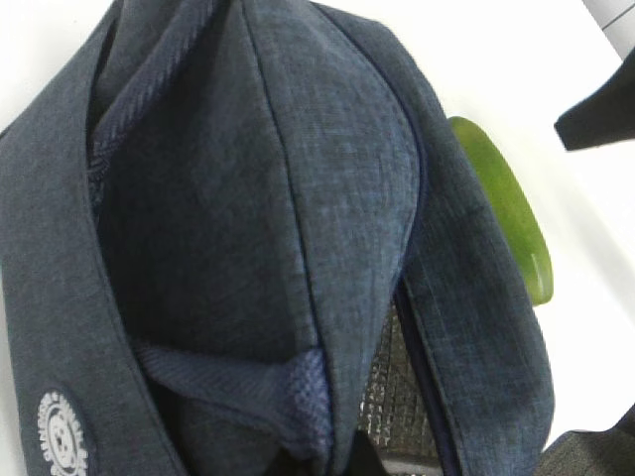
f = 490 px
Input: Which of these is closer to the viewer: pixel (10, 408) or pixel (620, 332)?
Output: pixel (10, 408)
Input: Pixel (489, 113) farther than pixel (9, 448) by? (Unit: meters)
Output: 0.249 meters
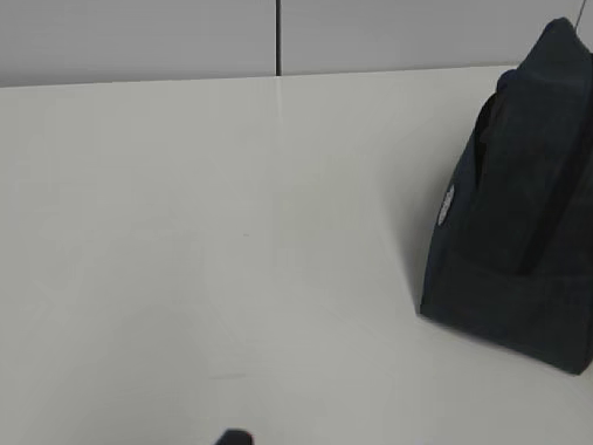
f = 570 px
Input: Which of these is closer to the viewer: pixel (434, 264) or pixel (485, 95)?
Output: pixel (434, 264)
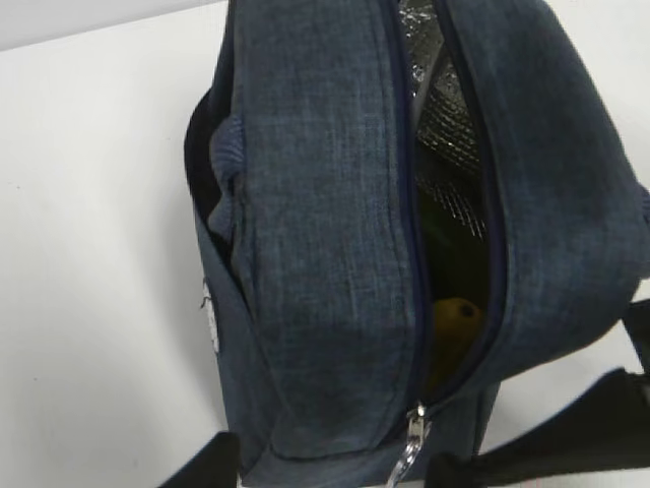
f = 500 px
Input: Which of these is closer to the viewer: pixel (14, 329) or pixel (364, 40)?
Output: pixel (364, 40)
